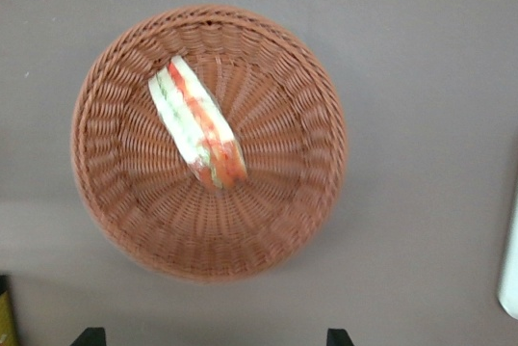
Q: Suppose two copies of the basket at <119, 224> slid sideways at the same speed in opposite directions. Which way, right or left, is the one that exits the photo first going?
A: Left.
Q: If the basket at <119, 224> were pushed a little toward the left edge of the frame, would it get farther from the centre?
A: Yes.
